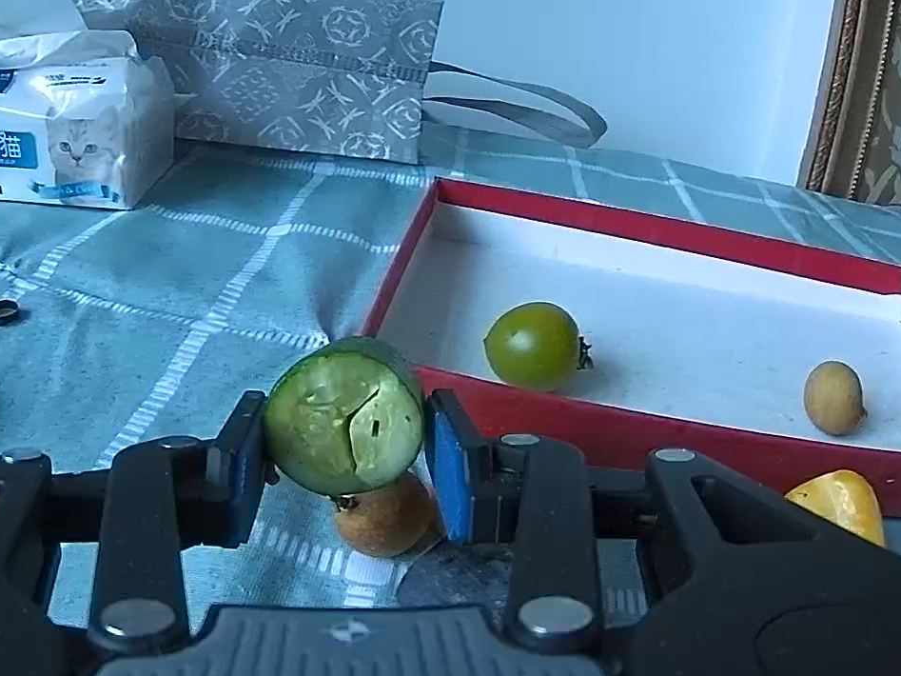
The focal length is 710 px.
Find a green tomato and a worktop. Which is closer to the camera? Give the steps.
Green tomato: pixel (535, 344), depth ≈ 24.9 cm
Worktop: pixel (166, 270), depth ≈ 32.9 cm
Compare the depths: 24.9 < 32.9
Closer to the camera: green tomato
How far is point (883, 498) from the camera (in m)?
0.191
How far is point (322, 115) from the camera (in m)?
0.477
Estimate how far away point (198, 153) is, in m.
0.485
